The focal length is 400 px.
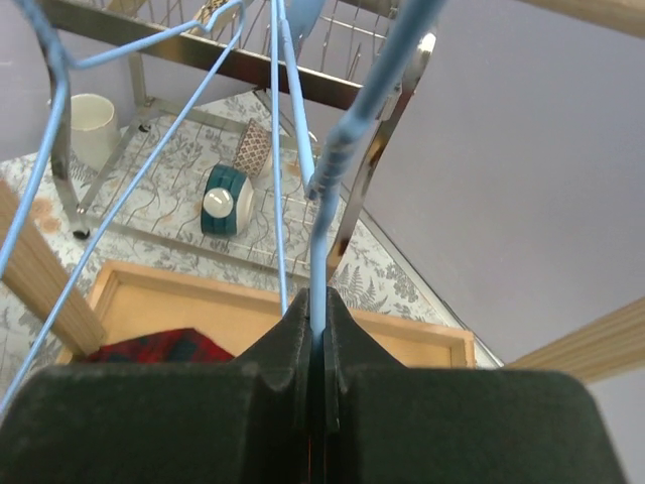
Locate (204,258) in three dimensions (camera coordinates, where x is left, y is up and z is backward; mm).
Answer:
(197, -20, -656)

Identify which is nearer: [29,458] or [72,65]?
[29,458]

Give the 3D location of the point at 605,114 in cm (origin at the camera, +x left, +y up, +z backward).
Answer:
(-30.7, 14.4, -42.5)

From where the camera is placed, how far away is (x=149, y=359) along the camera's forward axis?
0.512 metres

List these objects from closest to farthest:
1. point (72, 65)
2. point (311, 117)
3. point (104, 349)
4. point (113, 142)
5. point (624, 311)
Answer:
1. point (72, 65)
2. point (624, 311)
3. point (104, 349)
4. point (113, 142)
5. point (311, 117)

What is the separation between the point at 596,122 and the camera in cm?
43.5

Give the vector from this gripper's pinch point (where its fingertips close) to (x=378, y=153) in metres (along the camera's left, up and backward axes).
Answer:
(-0.069, 0.132, -0.332)

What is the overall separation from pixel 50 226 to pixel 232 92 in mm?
462

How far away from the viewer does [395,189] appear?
734 mm

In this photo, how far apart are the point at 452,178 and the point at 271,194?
318 mm

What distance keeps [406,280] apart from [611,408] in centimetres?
35.1

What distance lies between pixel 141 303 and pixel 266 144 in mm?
319

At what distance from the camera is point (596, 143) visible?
1.454 ft

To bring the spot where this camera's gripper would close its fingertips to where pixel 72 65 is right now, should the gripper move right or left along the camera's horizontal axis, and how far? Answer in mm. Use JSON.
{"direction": "left", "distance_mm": 108}

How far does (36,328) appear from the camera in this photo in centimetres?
54.5

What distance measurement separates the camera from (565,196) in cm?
49.3

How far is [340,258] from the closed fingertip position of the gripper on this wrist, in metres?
0.427

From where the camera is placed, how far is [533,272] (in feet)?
1.870

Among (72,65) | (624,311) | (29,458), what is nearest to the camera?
(29,458)

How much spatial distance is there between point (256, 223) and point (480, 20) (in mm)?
446

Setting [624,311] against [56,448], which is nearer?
[56,448]

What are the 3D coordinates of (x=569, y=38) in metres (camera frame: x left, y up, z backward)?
(-0.267, 0.225, -0.423)

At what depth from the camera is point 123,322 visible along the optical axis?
56.7 centimetres

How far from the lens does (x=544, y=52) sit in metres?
0.448

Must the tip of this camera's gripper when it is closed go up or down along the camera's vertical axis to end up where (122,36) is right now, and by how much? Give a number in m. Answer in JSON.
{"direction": "up", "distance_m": 0.210}

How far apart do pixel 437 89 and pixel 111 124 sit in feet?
1.671

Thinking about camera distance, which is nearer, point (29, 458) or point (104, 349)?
point (29, 458)
